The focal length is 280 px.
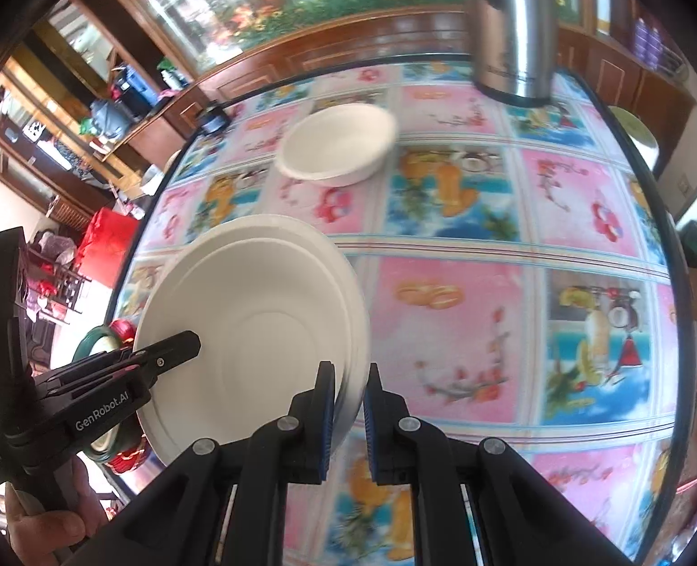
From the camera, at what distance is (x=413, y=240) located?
23.5 centimetres

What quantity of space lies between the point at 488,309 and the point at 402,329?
7.0 cm

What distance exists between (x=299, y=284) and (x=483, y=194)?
19.3 cm

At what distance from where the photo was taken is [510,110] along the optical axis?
10.50 inches

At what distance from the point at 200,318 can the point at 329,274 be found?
0.098 m

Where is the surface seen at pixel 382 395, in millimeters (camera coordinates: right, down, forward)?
(12, 38, 90)

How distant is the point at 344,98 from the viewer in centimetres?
36.5

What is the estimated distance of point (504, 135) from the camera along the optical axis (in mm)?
253

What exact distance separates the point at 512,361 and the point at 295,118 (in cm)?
43.1

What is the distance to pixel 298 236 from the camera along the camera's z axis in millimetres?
140

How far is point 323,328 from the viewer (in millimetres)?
158

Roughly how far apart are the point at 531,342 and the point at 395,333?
10.8 centimetres

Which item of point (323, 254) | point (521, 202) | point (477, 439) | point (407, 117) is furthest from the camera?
point (407, 117)

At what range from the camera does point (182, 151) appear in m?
0.487

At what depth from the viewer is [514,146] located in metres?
0.243

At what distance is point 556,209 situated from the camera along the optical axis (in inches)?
8.01

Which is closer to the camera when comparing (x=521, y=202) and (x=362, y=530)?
(x=362, y=530)

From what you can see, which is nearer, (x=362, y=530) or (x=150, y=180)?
(x=362, y=530)

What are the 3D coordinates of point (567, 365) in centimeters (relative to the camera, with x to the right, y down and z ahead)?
(16.7, 6.0, 15.6)

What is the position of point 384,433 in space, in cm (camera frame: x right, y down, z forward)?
(1.0, 4.4, 7.2)

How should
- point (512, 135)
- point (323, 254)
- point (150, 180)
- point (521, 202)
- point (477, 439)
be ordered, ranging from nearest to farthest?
point (323, 254) → point (477, 439) → point (521, 202) → point (512, 135) → point (150, 180)

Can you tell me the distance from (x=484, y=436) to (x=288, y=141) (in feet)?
1.127

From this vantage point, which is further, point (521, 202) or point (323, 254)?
point (521, 202)
